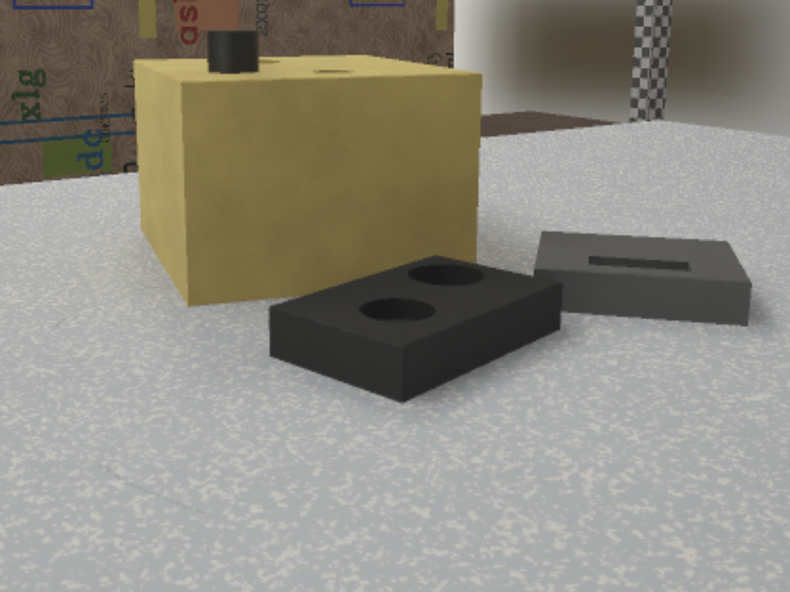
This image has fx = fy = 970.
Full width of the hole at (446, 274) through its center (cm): 2.5
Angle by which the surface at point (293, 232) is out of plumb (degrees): 0
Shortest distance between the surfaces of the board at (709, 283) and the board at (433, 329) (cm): 1.1
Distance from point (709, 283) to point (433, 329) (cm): 10.7
